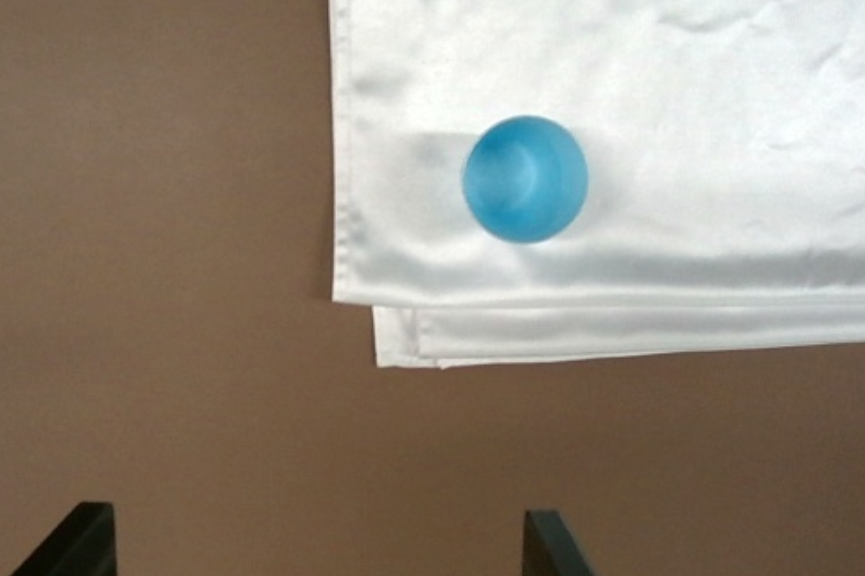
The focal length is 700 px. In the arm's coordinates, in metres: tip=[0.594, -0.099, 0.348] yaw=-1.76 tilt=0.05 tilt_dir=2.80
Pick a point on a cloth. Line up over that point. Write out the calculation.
Cloth: at (646, 56)
Going straight down, the gripper lands at: (353, 302)
Gap right in the picture ≈ 0.205 m
Gap up in the picture ≈ 0.168 m
Picture right, in the arm's axes = (cos(yaw), sin(yaw)) = (cos(-1.76), sin(-1.76)) = (-0.188, -0.982)
Picture up, in the arm's axes = (-sin(yaw), cos(yaw)) = (0.982, -0.188)
Move = gap right × picture right + gap up × picture up = 0.205 × (-0.188, -0.982) + 0.168 × (0.982, -0.188) = (0.126, -0.233) m
Target = tip + move = (0.594, -0.099) + (0.126, -0.233) = (0.720, -0.332) m
Distance to move = √(0.126² + (-0.233)²) = 0.265 m
Lined up already (within 0.02 m)? 0.265 ≥ 0.02, so no
